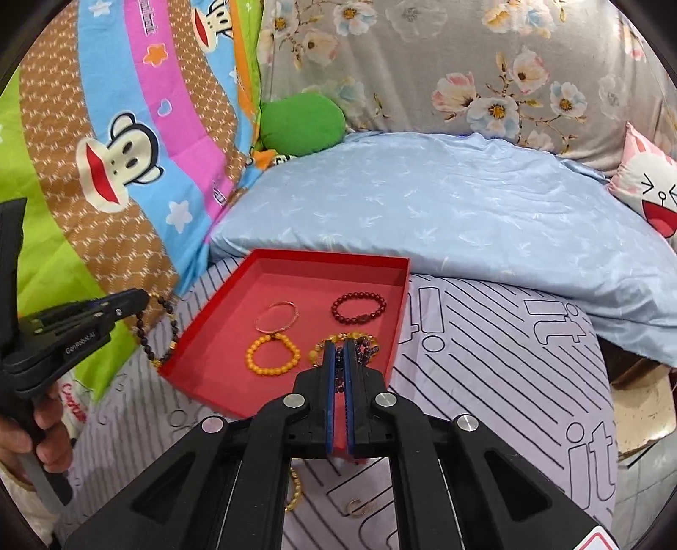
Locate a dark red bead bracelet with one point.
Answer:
[359, 307]

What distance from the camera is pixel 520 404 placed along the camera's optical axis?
0.202 metres

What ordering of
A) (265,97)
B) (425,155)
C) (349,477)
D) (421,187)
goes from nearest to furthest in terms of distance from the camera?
(349,477)
(421,187)
(425,155)
(265,97)

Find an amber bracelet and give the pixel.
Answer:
[315,355]

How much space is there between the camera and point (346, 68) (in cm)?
77.3

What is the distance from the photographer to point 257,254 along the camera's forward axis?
40.5cm

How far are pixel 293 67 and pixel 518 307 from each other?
1151mm

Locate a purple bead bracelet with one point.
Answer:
(363, 351)

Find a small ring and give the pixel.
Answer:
[358, 508]

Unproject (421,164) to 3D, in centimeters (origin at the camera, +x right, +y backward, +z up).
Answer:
(23.0, -65.6, 33.8)

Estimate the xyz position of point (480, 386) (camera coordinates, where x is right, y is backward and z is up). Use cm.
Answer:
(14.6, -23.0, -10.5)

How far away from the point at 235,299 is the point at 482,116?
1.056m

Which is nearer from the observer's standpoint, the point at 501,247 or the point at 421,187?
the point at 501,247

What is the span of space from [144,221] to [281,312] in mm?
299

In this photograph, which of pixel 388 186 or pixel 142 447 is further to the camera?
pixel 388 186

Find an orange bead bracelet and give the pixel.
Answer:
[273, 353]

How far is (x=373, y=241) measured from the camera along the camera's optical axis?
1.296ft

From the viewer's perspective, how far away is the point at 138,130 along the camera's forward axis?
1.111 ft

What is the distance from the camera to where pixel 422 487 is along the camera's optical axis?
1.71 inches

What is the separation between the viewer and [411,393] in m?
0.240

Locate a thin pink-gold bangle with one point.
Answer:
(277, 316)

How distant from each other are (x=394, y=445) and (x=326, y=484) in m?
0.178

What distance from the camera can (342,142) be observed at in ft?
3.080
